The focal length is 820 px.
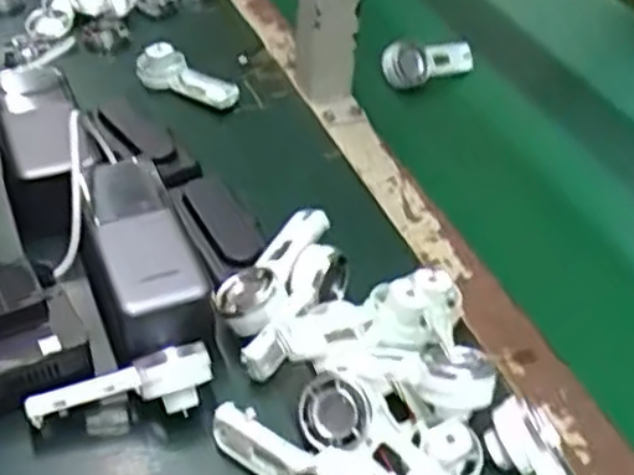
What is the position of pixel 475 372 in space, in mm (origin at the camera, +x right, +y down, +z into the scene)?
(80, 68, 413)

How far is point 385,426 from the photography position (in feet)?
1.377

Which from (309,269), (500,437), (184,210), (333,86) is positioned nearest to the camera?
(500,437)

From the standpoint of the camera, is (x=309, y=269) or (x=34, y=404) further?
(x=309, y=269)

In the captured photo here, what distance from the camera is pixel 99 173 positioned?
0.518 meters

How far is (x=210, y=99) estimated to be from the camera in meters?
0.664

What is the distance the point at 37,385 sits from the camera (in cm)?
43.6

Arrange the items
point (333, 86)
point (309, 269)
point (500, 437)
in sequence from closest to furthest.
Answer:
1. point (500, 437)
2. point (309, 269)
3. point (333, 86)

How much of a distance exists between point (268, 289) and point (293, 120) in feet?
0.742

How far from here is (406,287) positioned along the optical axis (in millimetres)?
454

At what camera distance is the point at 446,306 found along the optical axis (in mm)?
486

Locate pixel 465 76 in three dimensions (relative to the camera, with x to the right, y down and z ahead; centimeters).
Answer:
(13.7, -14.8, 75.4)

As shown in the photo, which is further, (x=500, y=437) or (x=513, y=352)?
(x=513, y=352)

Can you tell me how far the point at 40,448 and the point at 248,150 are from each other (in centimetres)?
30.2

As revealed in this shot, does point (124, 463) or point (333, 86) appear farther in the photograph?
point (333, 86)

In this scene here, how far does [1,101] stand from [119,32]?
0.201m

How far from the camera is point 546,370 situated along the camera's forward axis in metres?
0.494

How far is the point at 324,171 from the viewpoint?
0.634 metres

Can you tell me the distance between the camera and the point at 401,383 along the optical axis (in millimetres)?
424

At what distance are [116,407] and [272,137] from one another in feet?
0.909

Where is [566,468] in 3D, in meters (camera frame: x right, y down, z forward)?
(0.129, 0.119, 0.424)

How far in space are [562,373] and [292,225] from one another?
0.188m

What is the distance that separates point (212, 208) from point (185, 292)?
101 mm
